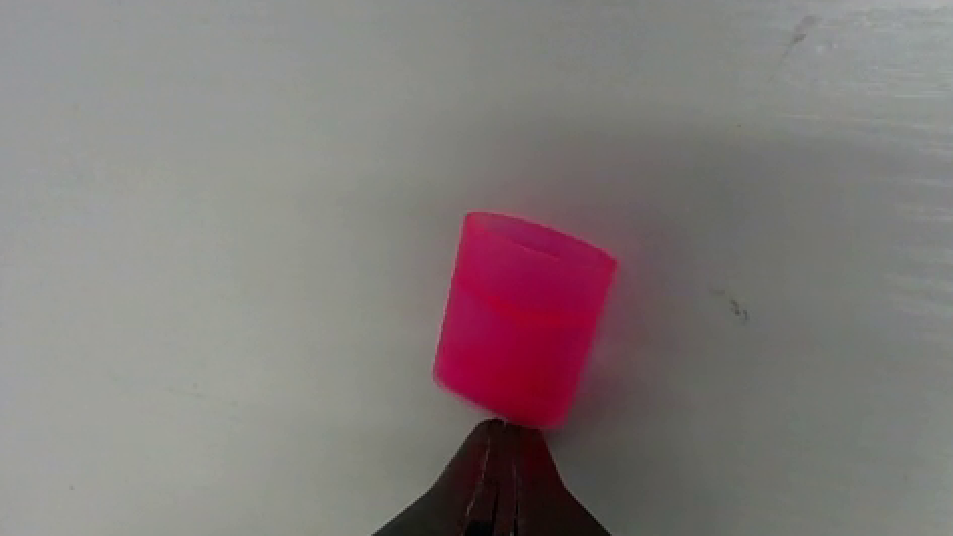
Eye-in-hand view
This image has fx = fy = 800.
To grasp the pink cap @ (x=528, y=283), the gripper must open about 2.5 cm.
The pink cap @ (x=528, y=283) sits 12.7 cm from the camera.
